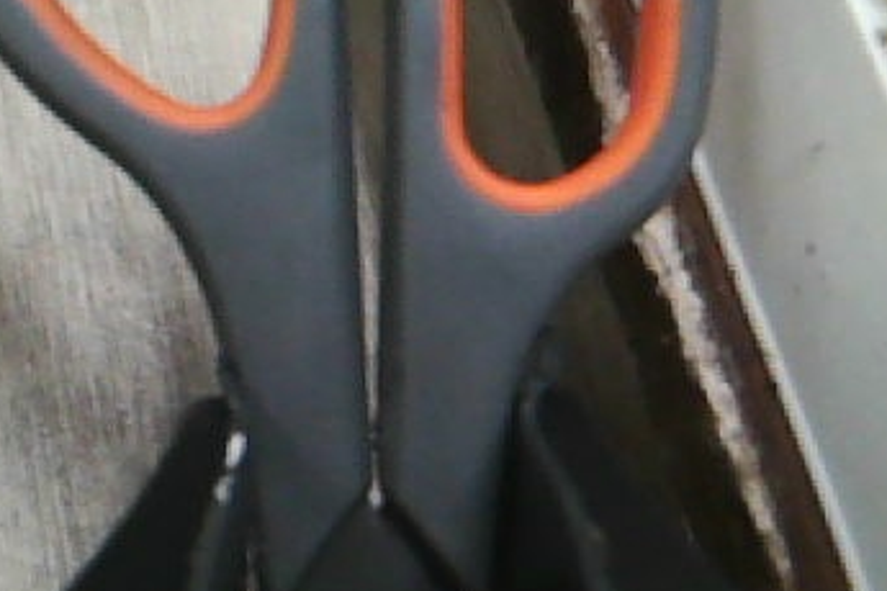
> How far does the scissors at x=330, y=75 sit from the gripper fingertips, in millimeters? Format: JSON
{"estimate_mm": 39}
